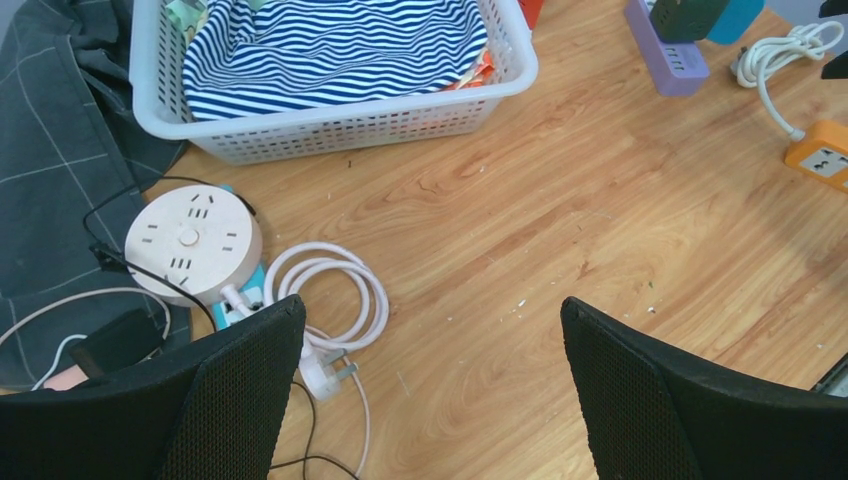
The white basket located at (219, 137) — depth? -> approximately 36.7 cm
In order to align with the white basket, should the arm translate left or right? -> left
